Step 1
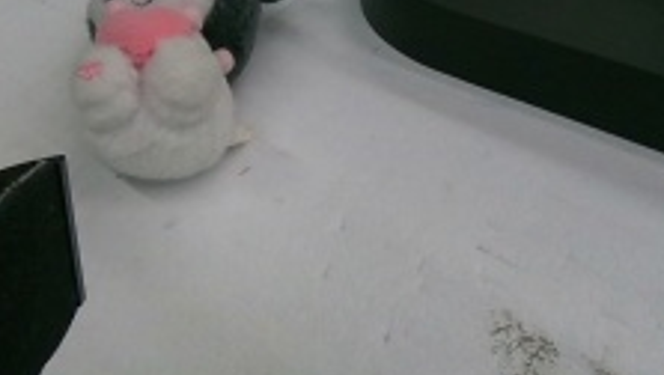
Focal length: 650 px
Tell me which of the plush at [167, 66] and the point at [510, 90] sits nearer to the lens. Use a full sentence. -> Between the plush at [167, 66] and the point at [510, 90], the one closer to the camera is the plush at [167, 66].
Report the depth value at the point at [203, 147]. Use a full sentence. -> Looking through the camera, the point at [203, 147] is about 21.0 cm away.
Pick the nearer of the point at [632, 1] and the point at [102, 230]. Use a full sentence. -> Of the point at [102, 230] and the point at [632, 1], the one nearer the lens is the point at [102, 230].
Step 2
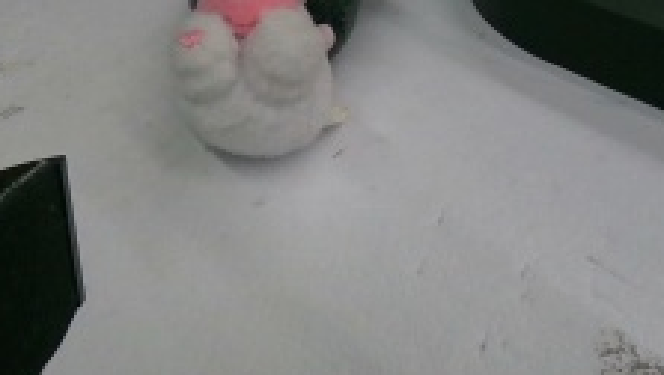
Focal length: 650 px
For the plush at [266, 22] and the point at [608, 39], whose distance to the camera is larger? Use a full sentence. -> When the plush at [266, 22] and the point at [608, 39] are compared by camera distance, the farther is the point at [608, 39].
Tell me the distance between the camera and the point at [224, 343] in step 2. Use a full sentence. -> The point at [224, 343] in step 2 has a depth from the camera of 17.2 cm.
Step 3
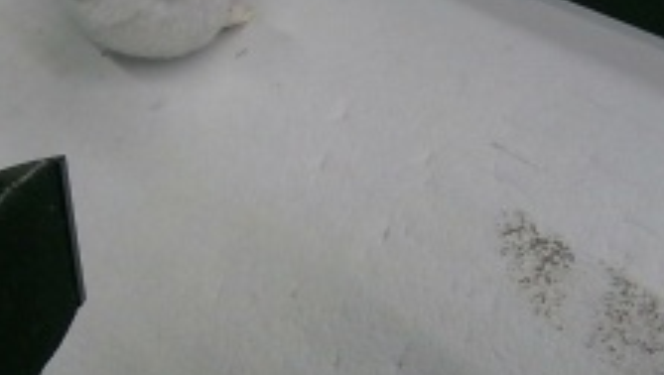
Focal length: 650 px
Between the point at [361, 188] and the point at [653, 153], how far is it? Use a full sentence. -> Taking depth into account, the point at [653, 153] and the point at [361, 188] are 8.2 cm apart.
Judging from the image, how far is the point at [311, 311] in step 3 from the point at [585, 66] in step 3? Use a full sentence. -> Taking depth into account, the point at [311, 311] in step 3 and the point at [585, 66] in step 3 are 11.8 cm apart.
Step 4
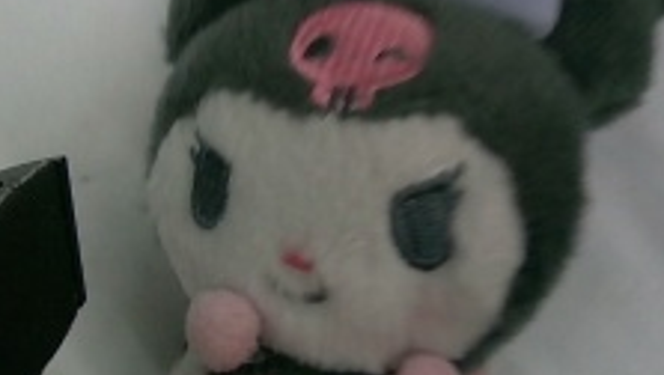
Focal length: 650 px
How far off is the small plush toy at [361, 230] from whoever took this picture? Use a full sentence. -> The small plush toy at [361, 230] appears at a camera distance of 7.9 cm.
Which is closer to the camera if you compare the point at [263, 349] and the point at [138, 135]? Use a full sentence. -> Between the point at [263, 349] and the point at [138, 135], the one that comes first in depth is the point at [263, 349].
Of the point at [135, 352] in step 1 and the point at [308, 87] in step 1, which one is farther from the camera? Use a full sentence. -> When the point at [308, 87] in step 1 and the point at [135, 352] in step 1 are compared by camera distance, the farther is the point at [308, 87] in step 1.
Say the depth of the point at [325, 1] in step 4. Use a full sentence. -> The camera is separated from the point at [325, 1] in step 4 by 8.9 cm.
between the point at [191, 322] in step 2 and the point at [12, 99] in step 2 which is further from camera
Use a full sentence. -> Of the point at [191, 322] in step 2 and the point at [12, 99] in step 2, the one sitting further away is the point at [12, 99] in step 2.
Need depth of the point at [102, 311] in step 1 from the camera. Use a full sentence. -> Along the camera's viewing axis, the point at [102, 311] in step 1 is 18.9 cm out.
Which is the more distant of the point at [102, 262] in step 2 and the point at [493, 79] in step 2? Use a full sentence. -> Of the point at [102, 262] in step 2 and the point at [493, 79] in step 2, the camera is farther from the point at [493, 79] in step 2.
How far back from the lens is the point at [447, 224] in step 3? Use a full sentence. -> The distance from the camera to the point at [447, 224] in step 3 is 16.5 cm.
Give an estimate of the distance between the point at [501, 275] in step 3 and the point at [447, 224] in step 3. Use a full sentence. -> The point at [501, 275] in step 3 and the point at [447, 224] in step 3 are 1.8 cm apart.
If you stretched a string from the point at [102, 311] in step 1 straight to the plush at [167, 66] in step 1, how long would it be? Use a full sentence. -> The point at [102, 311] in step 1 and the plush at [167, 66] in step 1 sit about 7.4 cm from each other.
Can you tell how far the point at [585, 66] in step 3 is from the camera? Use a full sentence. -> The point at [585, 66] in step 3 lies at roughly 20.1 cm from the camera.
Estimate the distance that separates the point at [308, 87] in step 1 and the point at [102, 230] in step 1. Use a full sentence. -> The vector from the point at [308, 87] in step 1 to the point at [102, 230] in step 1 has a length of 9.9 cm.
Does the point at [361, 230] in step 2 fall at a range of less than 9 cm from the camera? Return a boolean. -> False
